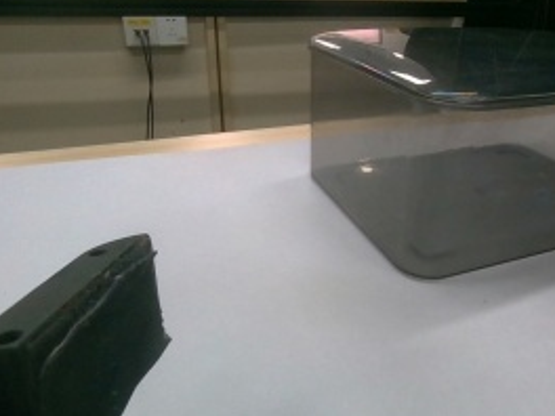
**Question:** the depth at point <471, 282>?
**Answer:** 23cm

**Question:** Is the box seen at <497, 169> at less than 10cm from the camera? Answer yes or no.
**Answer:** No

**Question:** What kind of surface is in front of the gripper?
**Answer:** It is a plain, flat, white surface with a light wood-coloured strip along its far edge.

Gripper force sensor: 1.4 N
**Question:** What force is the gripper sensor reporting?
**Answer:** 1.4 N

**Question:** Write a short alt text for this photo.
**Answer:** A see-through grey box with a dark top sits on a white surface, with a black gripper finger at the lower left.

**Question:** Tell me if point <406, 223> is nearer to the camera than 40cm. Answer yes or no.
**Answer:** Yes

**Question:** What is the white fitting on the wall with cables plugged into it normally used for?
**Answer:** Supplying electrical power

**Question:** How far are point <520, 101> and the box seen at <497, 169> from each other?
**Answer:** 3cm

